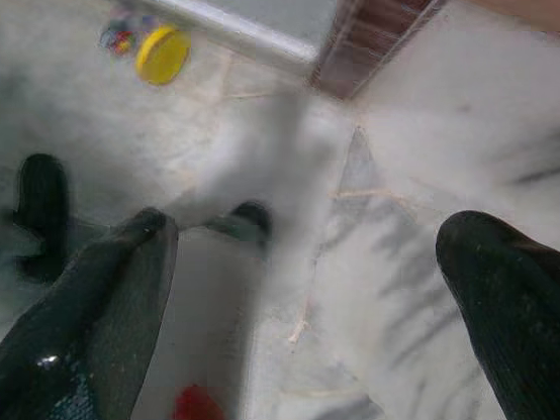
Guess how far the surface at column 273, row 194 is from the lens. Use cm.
I'd say 61.9 cm.

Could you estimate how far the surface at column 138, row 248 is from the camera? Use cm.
7.5 cm, roughly.

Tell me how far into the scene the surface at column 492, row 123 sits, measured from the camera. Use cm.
Somewhere near 62.3 cm.

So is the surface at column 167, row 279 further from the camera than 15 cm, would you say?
nope

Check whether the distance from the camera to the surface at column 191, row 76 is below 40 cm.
nope

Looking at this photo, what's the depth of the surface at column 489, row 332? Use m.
Maybe 0.082 m.

